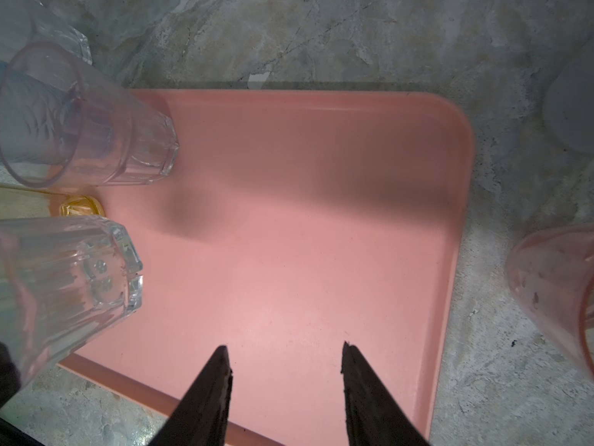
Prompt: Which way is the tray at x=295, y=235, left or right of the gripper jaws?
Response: It's right for the tray at x=295, y=235.

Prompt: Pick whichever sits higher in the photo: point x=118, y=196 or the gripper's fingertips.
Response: Point x=118, y=196 is higher in the photo.

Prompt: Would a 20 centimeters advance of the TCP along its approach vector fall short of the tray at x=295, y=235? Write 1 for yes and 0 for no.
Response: 0

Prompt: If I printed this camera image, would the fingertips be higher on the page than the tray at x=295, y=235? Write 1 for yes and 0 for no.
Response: 0.

